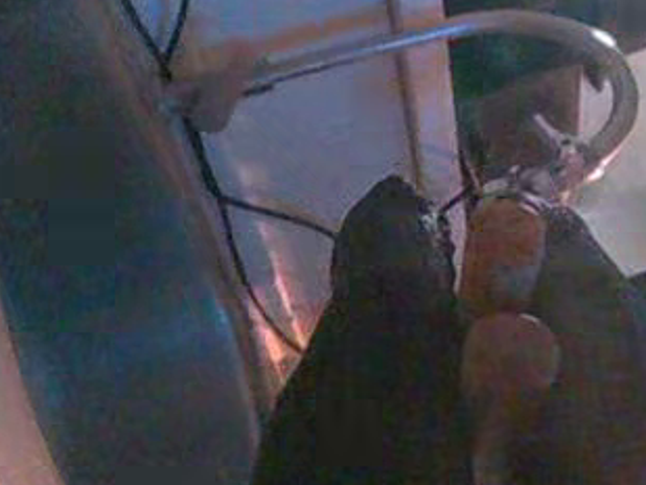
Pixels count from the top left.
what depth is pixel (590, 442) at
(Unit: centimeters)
Approx. 6.4 cm

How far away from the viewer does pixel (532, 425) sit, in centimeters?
Approx. 6.8 cm

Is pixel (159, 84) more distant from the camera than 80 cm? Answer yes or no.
No

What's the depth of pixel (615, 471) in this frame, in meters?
Approx. 0.062 m

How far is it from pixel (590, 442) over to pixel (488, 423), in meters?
Approx. 0.009 m

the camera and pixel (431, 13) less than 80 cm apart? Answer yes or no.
Yes

